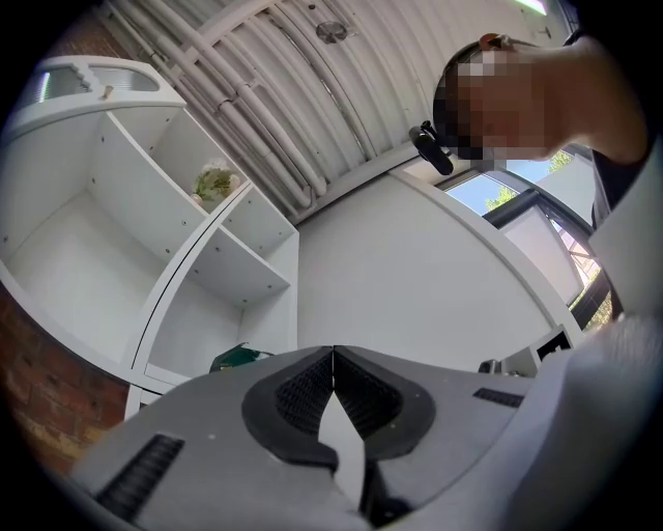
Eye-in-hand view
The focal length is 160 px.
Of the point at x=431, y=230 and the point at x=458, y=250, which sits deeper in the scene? Probably the point at x=431, y=230.
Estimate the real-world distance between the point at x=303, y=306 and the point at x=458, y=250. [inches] roughly 34.7 in
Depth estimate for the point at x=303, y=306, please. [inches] About 35.8 in.
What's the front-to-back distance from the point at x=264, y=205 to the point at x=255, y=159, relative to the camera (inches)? Roughly 16.8 in.
